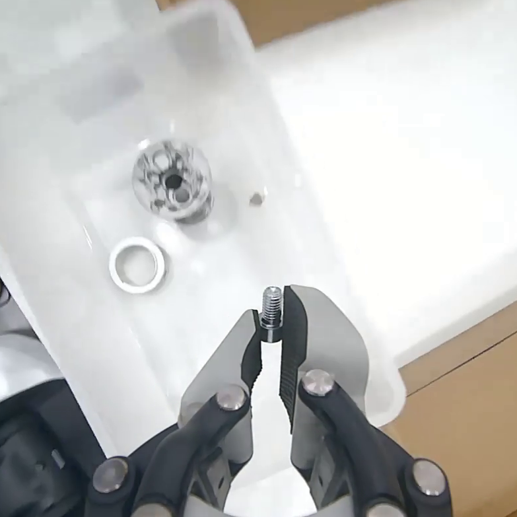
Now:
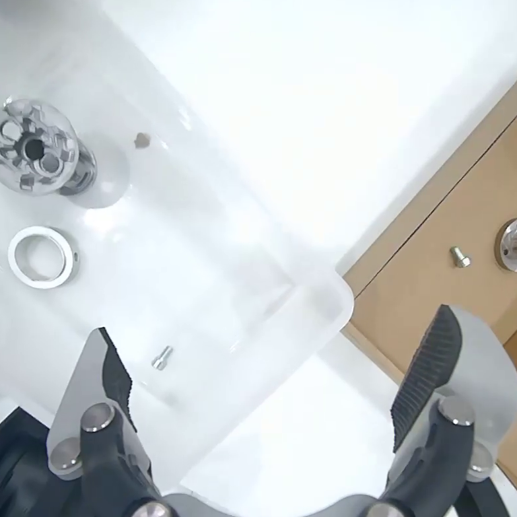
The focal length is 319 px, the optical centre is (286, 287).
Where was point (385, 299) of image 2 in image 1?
[427, 410]
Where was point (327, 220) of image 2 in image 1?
[393, 316]
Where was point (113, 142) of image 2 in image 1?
[232, 193]
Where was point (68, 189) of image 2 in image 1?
[184, 219]
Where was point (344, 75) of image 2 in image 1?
[446, 196]
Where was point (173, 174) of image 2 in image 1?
[272, 233]
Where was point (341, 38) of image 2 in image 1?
[451, 165]
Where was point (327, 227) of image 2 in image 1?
[391, 322]
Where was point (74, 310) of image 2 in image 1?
[143, 318]
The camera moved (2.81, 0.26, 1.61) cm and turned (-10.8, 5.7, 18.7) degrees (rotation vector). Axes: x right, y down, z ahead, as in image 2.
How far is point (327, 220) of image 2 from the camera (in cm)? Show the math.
Match in image 1: (393, 316)
Lens distortion: small
Corrected for the turn = (393, 316) rotated by (10.8, -5.7, -18.7) degrees = (354, 227)
Shift in x = 354 - 327 = 27 px
Pixels from centre = 354 - 286 = 68 px
Depth = (focal length * move right - pixels from centre * move ahead) / shift = (319 * 2.81 - 68 * 1.61) / 27 = (896.39 - 109.48) / 27 = 786.91 / 27 = 29.1 cm
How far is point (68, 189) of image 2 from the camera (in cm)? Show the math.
Match in image 1: (184, 219)
Lens distortion: too large to triangulate
Estimated depth ~ 22.9 cm
